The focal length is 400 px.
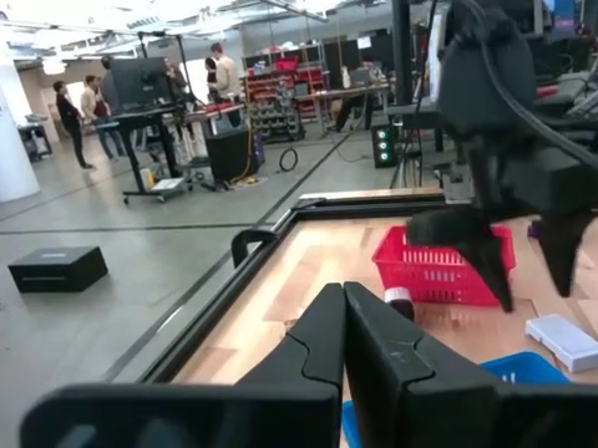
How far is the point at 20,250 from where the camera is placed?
343.7cm

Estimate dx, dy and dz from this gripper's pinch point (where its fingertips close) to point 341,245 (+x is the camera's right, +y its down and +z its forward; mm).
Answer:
(58, 15, 546)

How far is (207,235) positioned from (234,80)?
265.3 centimetres

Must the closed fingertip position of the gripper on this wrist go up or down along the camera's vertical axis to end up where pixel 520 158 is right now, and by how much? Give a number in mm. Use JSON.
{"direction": "up", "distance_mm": 70}

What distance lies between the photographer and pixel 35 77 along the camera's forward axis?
5.241m

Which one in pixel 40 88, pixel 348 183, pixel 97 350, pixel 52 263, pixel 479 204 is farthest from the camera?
pixel 40 88

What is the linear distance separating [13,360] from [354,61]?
4.662 m

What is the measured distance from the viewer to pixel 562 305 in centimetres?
42.3

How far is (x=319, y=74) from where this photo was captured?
5062mm

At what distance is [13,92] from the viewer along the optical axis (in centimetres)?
501.8

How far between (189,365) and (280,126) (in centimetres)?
515.8

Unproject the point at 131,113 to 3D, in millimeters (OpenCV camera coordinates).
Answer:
(-1540, -1014, 3730)

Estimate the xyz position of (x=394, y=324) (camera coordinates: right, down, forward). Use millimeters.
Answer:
(19, 20, 79)

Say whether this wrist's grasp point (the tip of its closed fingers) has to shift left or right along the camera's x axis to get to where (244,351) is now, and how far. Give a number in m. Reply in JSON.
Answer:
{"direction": "left", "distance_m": 0.071}

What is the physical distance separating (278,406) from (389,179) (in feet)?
12.339

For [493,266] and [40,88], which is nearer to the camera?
[493,266]

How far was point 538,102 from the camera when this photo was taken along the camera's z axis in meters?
0.877

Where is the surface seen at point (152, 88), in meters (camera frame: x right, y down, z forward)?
(-1.364, -1.261, 3.782)

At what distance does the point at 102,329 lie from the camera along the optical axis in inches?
83.57

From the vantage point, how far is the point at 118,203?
438.9cm

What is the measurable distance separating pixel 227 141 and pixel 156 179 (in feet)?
3.289

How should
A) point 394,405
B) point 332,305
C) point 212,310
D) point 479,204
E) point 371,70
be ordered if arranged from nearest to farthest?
point 394,405
point 332,305
point 479,204
point 212,310
point 371,70

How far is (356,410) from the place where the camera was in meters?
0.088

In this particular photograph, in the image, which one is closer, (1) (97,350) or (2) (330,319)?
(2) (330,319)

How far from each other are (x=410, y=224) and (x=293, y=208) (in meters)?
0.476

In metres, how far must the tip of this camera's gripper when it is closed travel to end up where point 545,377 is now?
0.244

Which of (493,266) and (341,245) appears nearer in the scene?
(493,266)
